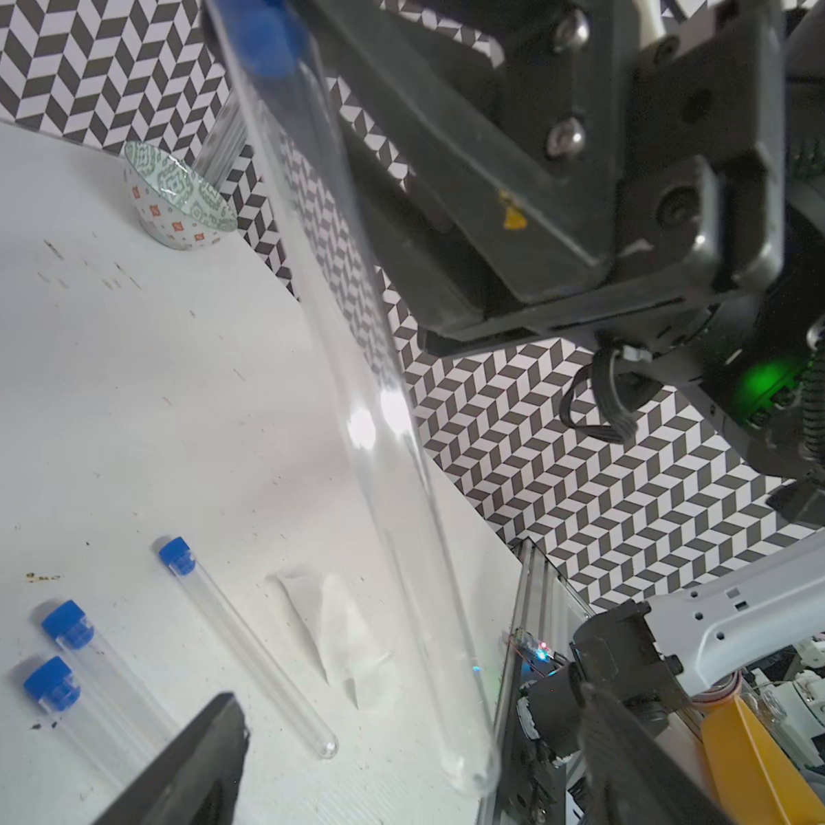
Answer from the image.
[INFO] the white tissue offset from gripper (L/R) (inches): left 0.9
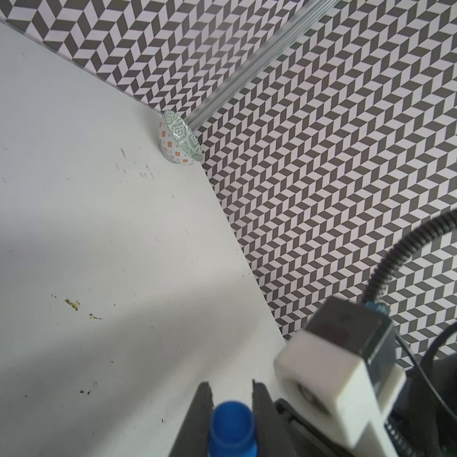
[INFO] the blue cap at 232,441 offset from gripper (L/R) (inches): right 0.2
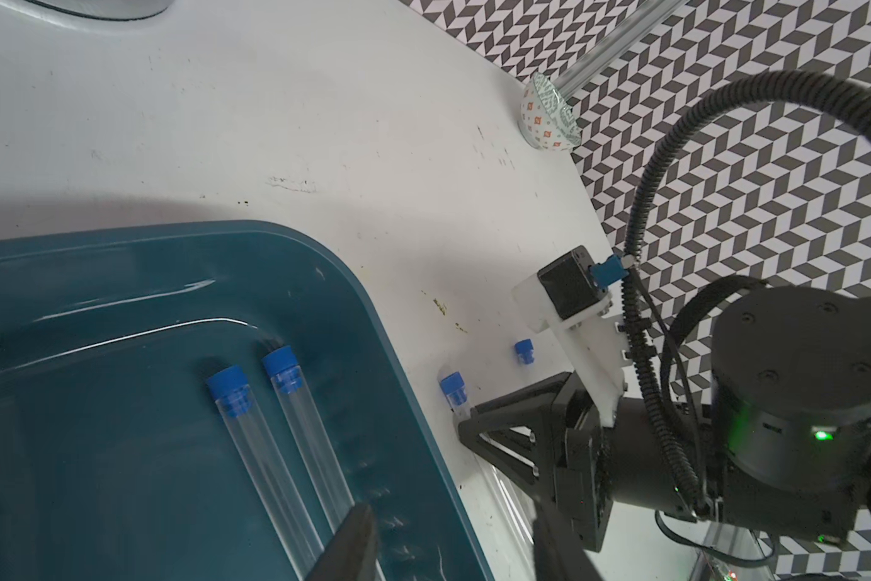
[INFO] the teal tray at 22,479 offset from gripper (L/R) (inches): left 5.6
